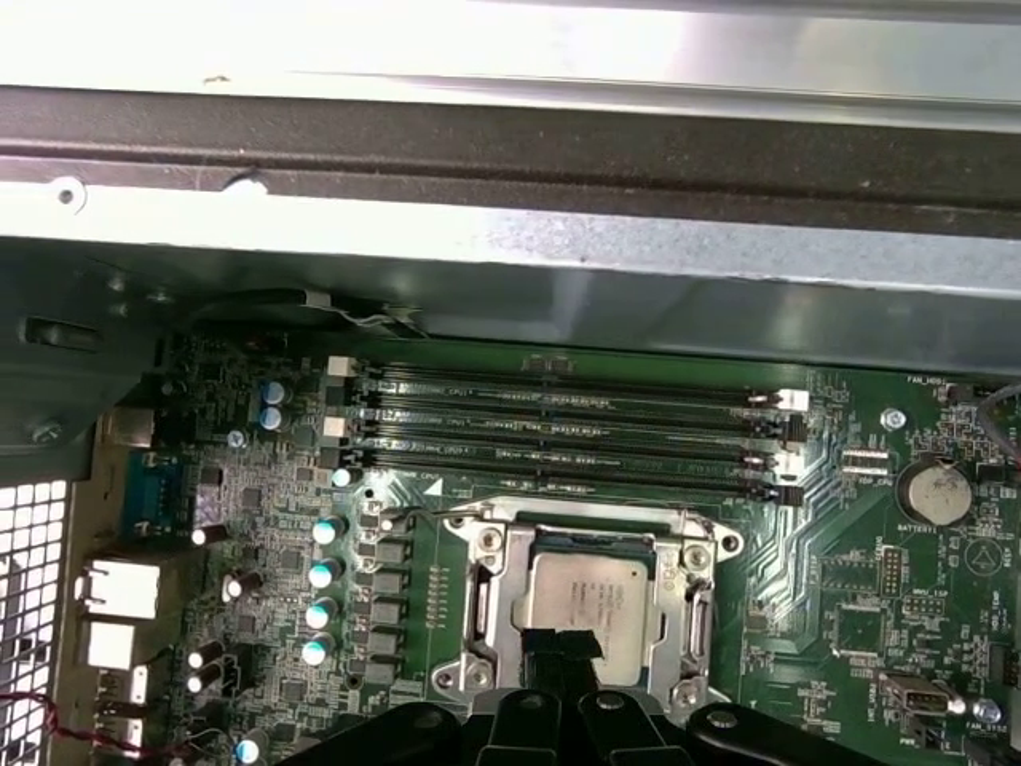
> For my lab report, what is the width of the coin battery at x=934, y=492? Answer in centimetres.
2.2cm
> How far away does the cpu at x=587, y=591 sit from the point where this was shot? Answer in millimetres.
209mm
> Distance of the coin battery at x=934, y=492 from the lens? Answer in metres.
0.206m
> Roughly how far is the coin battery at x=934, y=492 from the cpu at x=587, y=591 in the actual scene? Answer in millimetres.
119mm
